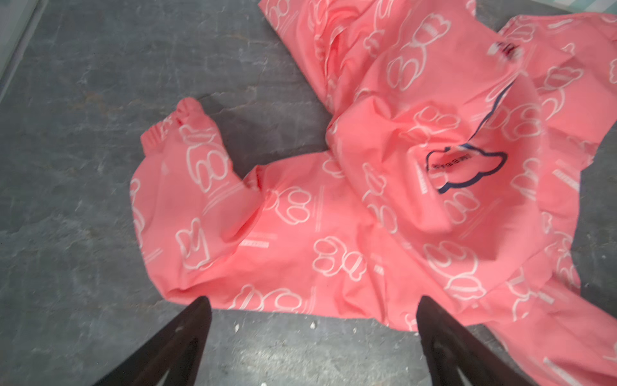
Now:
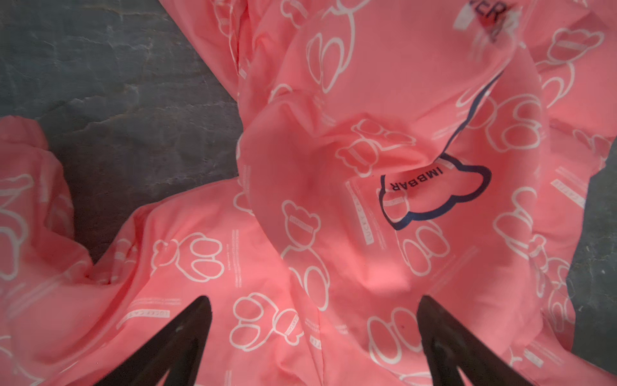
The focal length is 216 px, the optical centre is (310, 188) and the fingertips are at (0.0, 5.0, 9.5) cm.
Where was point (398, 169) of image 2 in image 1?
[444, 146]
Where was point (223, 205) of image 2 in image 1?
[315, 168]
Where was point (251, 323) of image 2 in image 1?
[328, 256]
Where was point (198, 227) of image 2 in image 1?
[295, 183]
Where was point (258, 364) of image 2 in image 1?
[332, 288]
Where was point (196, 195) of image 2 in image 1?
[296, 160]
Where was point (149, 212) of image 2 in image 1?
[264, 169]
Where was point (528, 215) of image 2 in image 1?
[534, 174]
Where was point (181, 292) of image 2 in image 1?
[278, 230]
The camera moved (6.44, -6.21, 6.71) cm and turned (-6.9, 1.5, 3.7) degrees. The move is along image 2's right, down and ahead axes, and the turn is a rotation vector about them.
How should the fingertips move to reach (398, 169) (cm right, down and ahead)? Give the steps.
Same point in image 1: (444, 146)
Lens distortion: small
Corrected for the turn = (444, 146) rotated by (6.9, -1.5, -3.7) degrees = (437, 110)
Shift in y = 110 − 169 = -59 px
Pixels from centre = 110 − 188 = -78 px
Depth = (focal length × move down − pixels from centre × move ahead) / shift = (216 × (-6.21) − (-78) × 6.71) / (-59) = (-1341.36 − (-523.38)) / (-59) = -817.98 / (-59) = 13.9 cm
Right of the camera = (x − centre x) × depth / focal length = (398 − 310) × 13.9 / 216 = 5.7 cm
Down from the camera = (y − centre y) × depth / focal length = (169 − 188) × 13.9 / 216 = -1.2 cm
Offset = (right, down, depth) − fingertips = (5.7, -1.2, 13.9) − (0.0, 5.0, 9.5) = (5.7, -6.2, 4.4) cm
Would the fingertips close on that exact spot? no
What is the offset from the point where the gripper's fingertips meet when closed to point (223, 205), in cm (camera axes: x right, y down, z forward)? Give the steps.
Same point in image 1: (315, 168)
Lens distortion: small
Corrected for the turn = (315, 168) rotated by (6.9, -1.5, -3.7) degrees = (307, 141)
Shift in x = 307 − 223 = 84 px
Pixels from centre = 307 − 310 = -3 px
Depth = (focal length × move right − pixels from centre × move ahead) / shift = (216 × 6.44 − (-3) × 6.71) / 84 = (1391.04 − (-20.13)) / 84 = 1411.17 / 84 = 16.8 cm
Right of the camera = (x − centre x) × depth / focal length = (223 − 310) × 16.8 / 216 = -6.8 cm
Down from the camera = (y − centre y) × depth / focal length = (205 − 188) × 16.8 / 216 = 1.3 cm
Offset = (right, down, depth) − fingertips = (-6.8, 1.3, 16.8) − (0.0, 5.0, 9.5) = (-6.8, -3.7, 7.3) cm
Would the fingertips close on that exact spot? no
